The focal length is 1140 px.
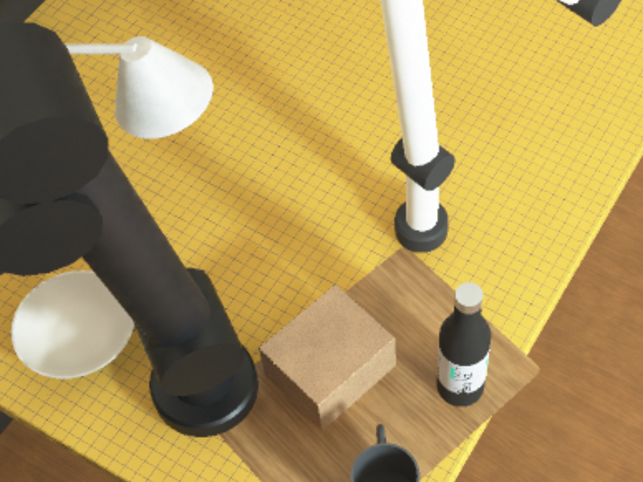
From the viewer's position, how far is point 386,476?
1370 millimetres

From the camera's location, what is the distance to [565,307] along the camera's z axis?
7.771ft

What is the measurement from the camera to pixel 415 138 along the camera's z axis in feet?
4.385

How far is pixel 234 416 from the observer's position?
1397 mm

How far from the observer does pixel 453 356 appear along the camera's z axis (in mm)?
1308

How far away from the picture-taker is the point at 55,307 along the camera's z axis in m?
1.519

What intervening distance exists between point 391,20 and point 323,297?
1.333 feet

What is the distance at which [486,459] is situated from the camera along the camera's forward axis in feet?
7.225

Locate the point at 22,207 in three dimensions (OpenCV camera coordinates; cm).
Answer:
(-24.5, -2.7, 95.9)

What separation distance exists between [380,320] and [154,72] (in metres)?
0.425

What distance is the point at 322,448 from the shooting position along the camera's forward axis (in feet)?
4.591

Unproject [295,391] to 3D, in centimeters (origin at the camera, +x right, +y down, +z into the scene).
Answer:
(-3.1, 18.2, 138.7)

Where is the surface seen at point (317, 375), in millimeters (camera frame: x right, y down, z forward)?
(-5, 160, 1367)

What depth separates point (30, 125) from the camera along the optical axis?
878 millimetres
